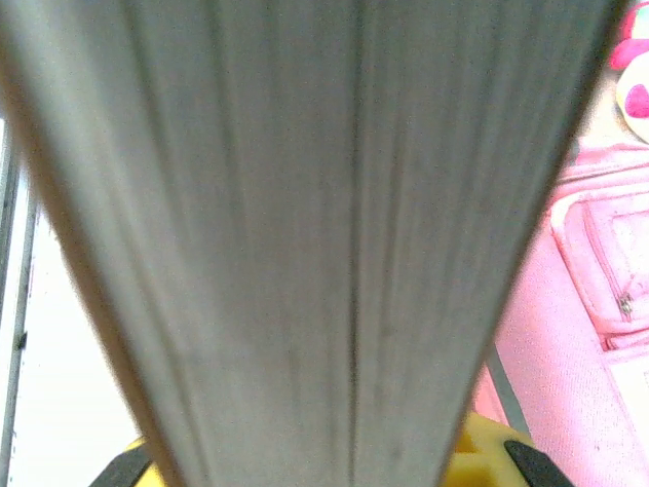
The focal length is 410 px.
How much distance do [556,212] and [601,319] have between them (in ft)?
0.28

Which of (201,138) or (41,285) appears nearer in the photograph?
(201,138)

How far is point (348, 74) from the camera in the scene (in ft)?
0.14

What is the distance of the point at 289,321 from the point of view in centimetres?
4.9

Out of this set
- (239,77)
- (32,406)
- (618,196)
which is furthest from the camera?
(618,196)

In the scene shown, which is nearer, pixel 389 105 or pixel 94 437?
pixel 389 105

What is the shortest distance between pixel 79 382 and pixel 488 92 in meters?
0.29

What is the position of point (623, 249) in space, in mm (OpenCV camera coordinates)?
(233, 4, 311)

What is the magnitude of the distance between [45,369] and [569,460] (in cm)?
33.5

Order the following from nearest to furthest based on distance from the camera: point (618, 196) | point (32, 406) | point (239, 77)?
point (239, 77) < point (32, 406) < point (618, 196)

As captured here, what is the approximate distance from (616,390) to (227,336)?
1.074 ft

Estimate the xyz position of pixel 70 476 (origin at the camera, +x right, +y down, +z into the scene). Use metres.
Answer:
(-0.149, 0.137, 0.233)

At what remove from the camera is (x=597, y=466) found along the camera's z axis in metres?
0.26

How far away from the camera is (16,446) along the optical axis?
23.1cm

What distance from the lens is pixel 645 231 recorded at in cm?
32.7

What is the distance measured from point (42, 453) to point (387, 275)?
0.28 m

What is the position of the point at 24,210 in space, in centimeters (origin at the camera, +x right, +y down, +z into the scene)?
(-21.0, -2.3, 27.9)

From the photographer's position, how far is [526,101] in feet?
0.14

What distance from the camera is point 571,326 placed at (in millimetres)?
269

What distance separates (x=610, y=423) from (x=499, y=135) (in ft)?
1.02

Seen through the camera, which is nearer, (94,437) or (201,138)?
(201,138)

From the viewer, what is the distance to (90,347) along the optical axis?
25.9 cm

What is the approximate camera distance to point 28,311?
257mm
